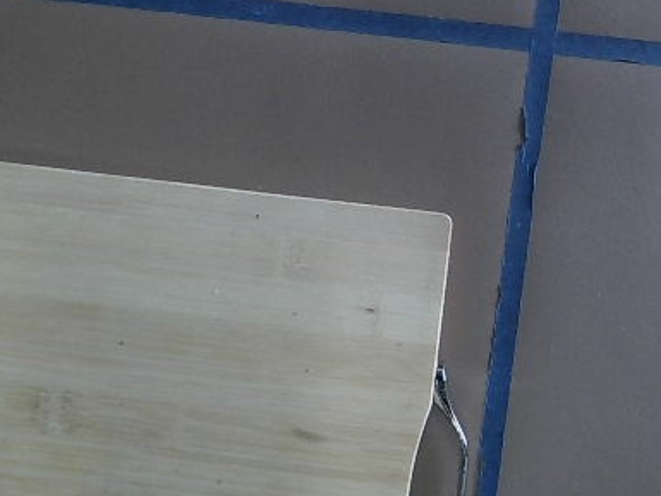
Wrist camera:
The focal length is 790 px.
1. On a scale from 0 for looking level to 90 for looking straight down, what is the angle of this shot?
86 degrees
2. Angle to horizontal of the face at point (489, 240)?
0 degrees
